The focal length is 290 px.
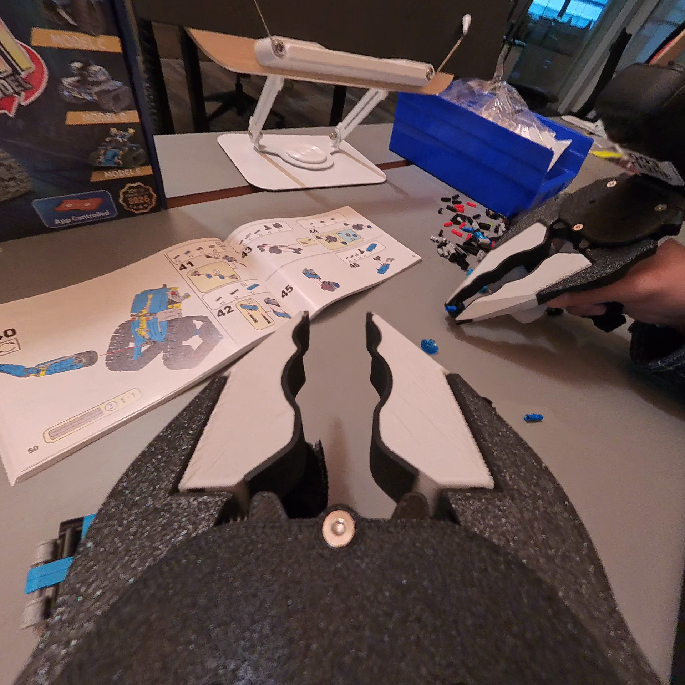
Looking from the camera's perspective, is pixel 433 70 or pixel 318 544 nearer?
pixel 318 544

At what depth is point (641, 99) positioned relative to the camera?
0.15 metres

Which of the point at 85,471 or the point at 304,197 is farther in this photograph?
the point at 304,197

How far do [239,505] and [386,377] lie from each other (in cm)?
5.7

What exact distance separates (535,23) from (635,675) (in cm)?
714.8

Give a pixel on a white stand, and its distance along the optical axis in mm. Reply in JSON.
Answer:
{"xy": [307, 159], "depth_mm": 422}

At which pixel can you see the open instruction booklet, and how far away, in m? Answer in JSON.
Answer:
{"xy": [178, 307], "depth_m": 0.220}

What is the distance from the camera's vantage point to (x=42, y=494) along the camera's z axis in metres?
0.14

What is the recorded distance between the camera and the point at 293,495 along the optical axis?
0.17m

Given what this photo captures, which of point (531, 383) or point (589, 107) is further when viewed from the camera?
point (589, 107)

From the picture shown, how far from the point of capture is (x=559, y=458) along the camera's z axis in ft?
0.71

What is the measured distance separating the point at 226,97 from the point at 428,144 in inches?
87.57

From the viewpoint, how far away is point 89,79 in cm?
19.8

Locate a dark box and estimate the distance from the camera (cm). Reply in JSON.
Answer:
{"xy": [74, 111], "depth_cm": 20.5}

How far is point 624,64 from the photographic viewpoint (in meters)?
4.33

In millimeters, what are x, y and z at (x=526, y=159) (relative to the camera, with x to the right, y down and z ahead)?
(257, -256, 402)

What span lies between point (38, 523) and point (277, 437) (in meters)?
0.16

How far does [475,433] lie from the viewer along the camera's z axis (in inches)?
2.92

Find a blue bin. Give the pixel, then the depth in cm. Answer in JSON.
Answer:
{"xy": [478, 148], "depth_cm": 44.0}

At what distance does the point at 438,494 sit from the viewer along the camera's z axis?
0.06 metres

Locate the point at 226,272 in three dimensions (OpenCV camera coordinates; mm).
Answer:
(-100, -60, 246)
